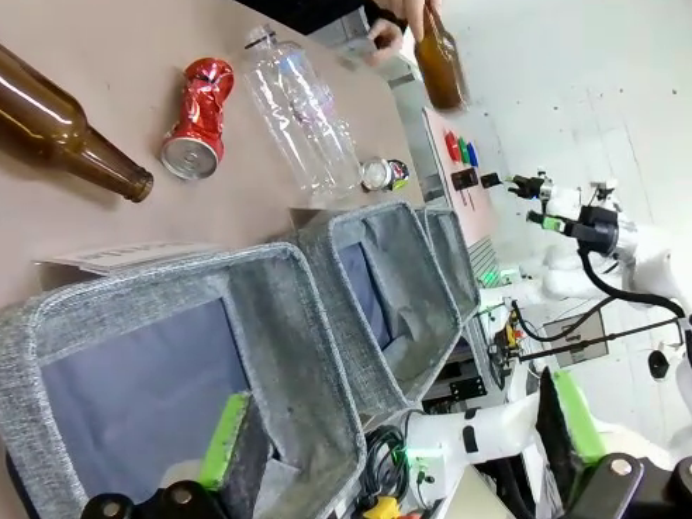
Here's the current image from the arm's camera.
* **camera range to pixel [581, 16]:** 301.1 cm.
* **pixel [26, 20] z-depth:** 31.2 cm.
* **viewer distance to pixel [630, 405]:** 322.6 cm.
* **pixel [9, 27] depth from viewpoint:** 29.6 cm.
* **camera depth of pixel [567, 445]:** 10.6 cm.
* **depth of pixel [359, 455]:** 45.0 cm.
* **range pixel [26, 20] to pixel [630, 405]:** 394.2 cm.
* **straight-line distance pixel [581, 16] to pixel [567, 445]:** 374.2 cm.
